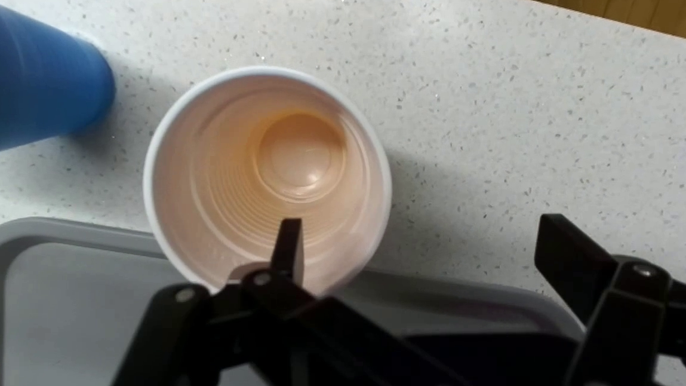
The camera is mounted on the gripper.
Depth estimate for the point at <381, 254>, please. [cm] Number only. 29.1
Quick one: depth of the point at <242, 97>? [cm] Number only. 18.3
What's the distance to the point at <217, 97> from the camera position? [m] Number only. 0.167
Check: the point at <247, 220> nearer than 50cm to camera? Yes
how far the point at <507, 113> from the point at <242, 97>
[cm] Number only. 17.0
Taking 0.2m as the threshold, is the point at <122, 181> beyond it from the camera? Yes
